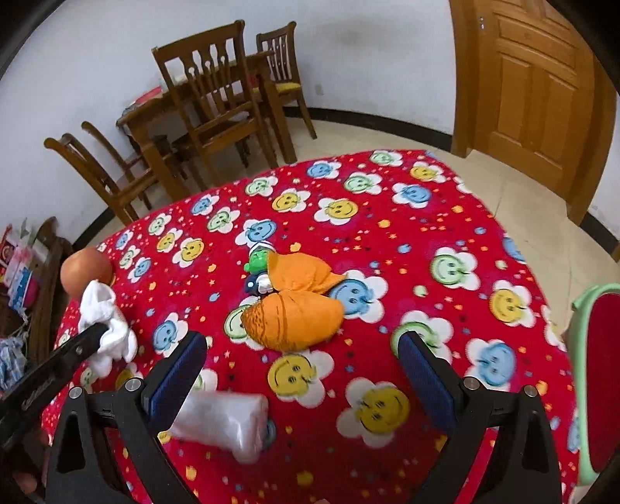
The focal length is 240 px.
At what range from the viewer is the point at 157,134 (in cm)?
158.7

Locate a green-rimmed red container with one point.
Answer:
(597, 380)

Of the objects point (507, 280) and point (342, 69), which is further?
point (342, 69)

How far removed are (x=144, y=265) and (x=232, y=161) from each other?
5.510ft

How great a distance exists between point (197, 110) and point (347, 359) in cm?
115.6

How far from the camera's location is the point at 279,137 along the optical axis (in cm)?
126.1

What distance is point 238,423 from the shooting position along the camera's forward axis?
0.301 ft

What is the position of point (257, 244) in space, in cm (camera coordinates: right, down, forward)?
(-4.0, -1.8, 19.9)

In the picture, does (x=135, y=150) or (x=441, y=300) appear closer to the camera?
(x=441, y=300)

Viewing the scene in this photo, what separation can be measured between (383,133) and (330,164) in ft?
5.152

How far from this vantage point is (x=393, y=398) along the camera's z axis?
0.106 metres

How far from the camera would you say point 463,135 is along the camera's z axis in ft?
3.444

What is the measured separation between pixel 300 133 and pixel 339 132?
327 millimetres

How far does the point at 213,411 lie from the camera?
3.80 inches

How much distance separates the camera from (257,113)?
0.989 meters

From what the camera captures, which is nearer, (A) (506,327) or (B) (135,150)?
(A) (506,327)

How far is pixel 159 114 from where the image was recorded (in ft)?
2.389

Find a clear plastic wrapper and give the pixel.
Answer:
(225,423)

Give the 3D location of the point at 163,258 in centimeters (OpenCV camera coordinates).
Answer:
(-15.0, -0.8, 22.2)
